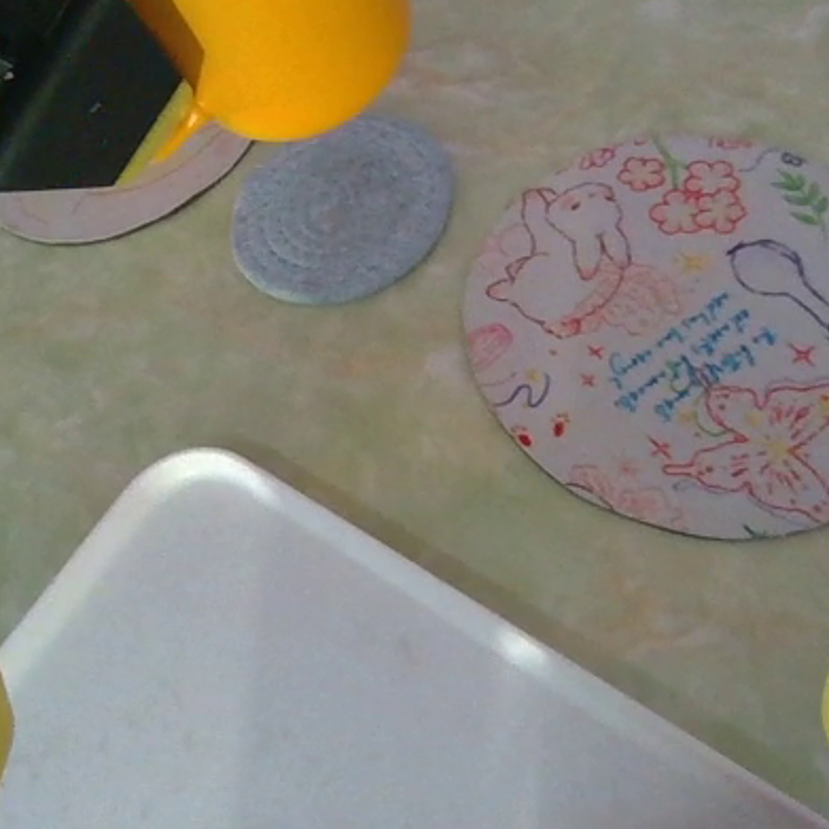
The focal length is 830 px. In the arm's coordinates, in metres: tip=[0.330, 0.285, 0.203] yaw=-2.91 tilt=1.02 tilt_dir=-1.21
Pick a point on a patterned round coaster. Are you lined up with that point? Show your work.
Patterned round coaster: at (717, 342)
Where the gripper would land, going straight down: (551, 807)
Offset right in the picture ≈ 0.080 m
Offset up in the picture ≈ 0.152 m
Picture right, in the arm's axes = (cos(yaw), sin(yaw)) = (cos(-2.91), sin(-2.91)) = (-0.973, -0.230)
Picture up, in the arm's axes = (-sin(yaw), cos(yaw)) = (0.230, -0.973)
Move = offset right * picture right + offset up * picture up = 0.080 * (-0.973, -0.230) + 0.152 * (0.230, -0.973) = (-0.043, -0.166) m
Target = tip + move = (0.330, 0.285) + (-0.043, -0.166) = (0.287, 0.119) m
Distance to move = sqrt((-0.043)^2 + (-0.166)^2) = 0.171 m
Lined up (within 0.02 m)? 0.171 >= 0.02, so no
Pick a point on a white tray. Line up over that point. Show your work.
White tray: at (247, 688)
Where the gripper would land, going straight down: (551, 807)
Offset right in the picture ≈ -0.099 m
Offset up in the picture ≈ 0.041 m
Picture right, in the arm's axes = (cos(yaw), sin(yaw)) = (cos(-2.91), sin(-2.91)) = (-0.973, -0.230)
Picture up, in the arm's axes = (-sin(yaw), cos(yaw)) = (0.230, -0.973)
Move = offset right * picture right + offset up * picture up = -0.099 * (-0.973, -0.230) + 0.041 * (0.230, -0.973) = (0.106, -0.017) m
Target = tip + move = (0.330, 0.285) + (0.106, -0.017) = (0.436, 0.268) m
Distance to move = sqrt(0.106^2 + (-0.017)^2) = 0.107 m
Already lined up (within 0.02 m)? 0.107 >= 0.02, so no
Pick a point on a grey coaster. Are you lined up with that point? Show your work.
Grey coaster: at (344, 210)
Where the gripper would land, going straight down: (551, 807)
Offset right in the picture ≈ -0.065 m
Offset up in the picture ≈ 0.243 m
Picture right, in the arm's axes = (cos(yaw), sin(yaw)) = (cos(-2.91), sin(-2.91)) = (-0.973, -0.230)
Picture up, in the arm's axes = (-sin(yaw), cos(yaw)) = (0.230, -0.973)
Move = offset right * picture right + offset up * picture up = -0.065 * (-0.973, -0.230) + 0.243 * (0.230, -0.973) = (0.119, -0.221) m
Target = tip + move = (0.330, 0.285) + (0.119, -0.221) = (0.449, 0.064) m
Distance to move = sqrt(0.119^2 + (-0.221)^2) = 0.251 m
Lined up (within 0.02 m)? 0.251 >= 0.02, so no
